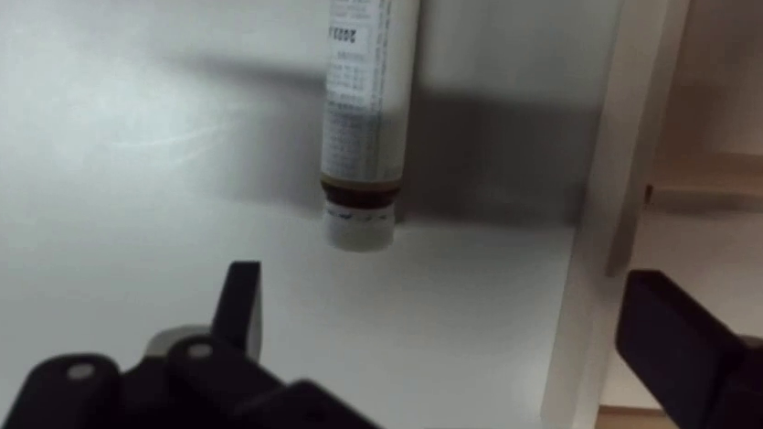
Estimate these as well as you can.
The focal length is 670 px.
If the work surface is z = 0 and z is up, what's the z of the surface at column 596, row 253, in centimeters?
1.6 cm
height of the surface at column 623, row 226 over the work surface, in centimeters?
2.5 cm
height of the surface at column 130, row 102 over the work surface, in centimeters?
0.0 cm
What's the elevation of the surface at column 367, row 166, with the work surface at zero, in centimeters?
2.3 cm
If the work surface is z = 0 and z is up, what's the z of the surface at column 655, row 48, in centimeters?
2.3 cm
